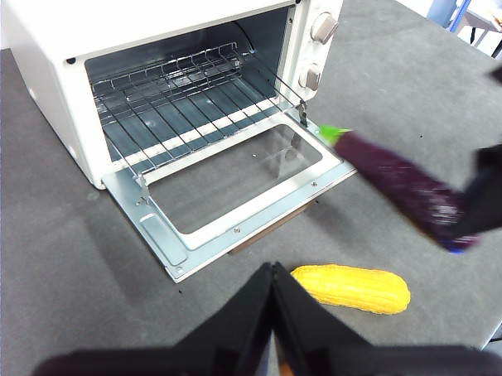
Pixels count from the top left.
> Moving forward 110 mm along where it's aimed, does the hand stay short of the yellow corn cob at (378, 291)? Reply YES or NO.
YES
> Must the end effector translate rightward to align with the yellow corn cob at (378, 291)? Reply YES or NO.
YES
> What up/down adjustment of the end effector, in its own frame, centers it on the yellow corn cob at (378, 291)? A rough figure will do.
You need 162 mm down.
